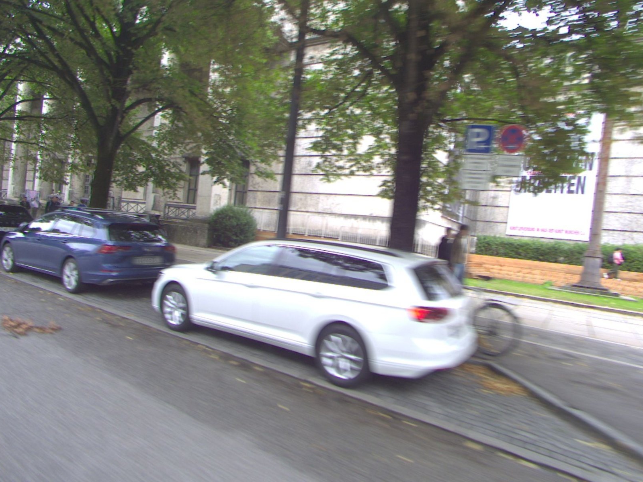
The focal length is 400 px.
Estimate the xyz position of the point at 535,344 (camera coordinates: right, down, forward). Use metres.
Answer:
(3.55, 1.64, 6.36)

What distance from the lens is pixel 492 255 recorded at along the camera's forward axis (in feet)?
76.9

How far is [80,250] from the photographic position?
291 inches

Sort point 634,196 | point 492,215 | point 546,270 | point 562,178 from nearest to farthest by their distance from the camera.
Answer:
point 562,178 < point 546,270 < point 634,196 < point 492,215

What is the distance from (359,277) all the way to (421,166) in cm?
318

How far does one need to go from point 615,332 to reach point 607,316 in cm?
249

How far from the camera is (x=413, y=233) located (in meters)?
6.66

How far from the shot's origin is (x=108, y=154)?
1272 cm

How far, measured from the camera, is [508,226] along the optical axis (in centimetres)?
2734

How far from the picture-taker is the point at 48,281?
8609 millimetres

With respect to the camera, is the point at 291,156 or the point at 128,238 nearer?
the point at 128,238

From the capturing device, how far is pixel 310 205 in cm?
2407

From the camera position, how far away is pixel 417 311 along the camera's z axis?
152 inches

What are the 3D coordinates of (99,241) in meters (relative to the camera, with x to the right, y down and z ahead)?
(-3.96, 0.00, 7.29)

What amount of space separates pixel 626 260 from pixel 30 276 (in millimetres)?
24028

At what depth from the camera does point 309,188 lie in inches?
950

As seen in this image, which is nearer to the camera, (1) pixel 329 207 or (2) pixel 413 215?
(2) pixel 413 215

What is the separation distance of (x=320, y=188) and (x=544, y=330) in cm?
1743

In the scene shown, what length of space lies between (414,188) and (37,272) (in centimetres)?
766

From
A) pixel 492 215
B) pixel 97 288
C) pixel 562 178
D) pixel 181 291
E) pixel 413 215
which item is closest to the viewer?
pixel 181 291

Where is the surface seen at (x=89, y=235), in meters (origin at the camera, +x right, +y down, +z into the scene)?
(-4.17, -0.09, 7.38)

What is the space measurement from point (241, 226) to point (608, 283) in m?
17.8

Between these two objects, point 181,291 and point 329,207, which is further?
point 329,207
